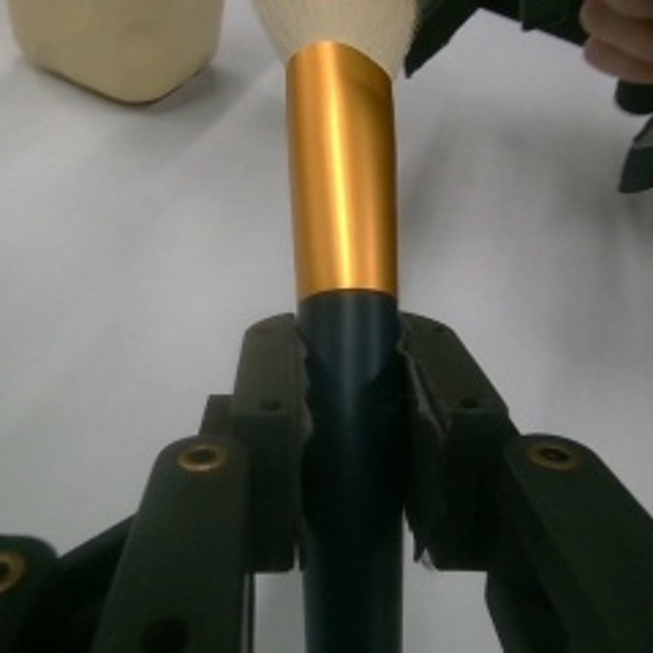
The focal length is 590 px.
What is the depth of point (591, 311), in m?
0.263
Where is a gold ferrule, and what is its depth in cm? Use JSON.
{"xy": [341, 131], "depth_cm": 8.6}
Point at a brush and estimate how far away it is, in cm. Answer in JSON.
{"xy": [338, 39], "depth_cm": 9.1}
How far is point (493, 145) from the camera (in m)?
0.342
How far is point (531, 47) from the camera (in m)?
0.459
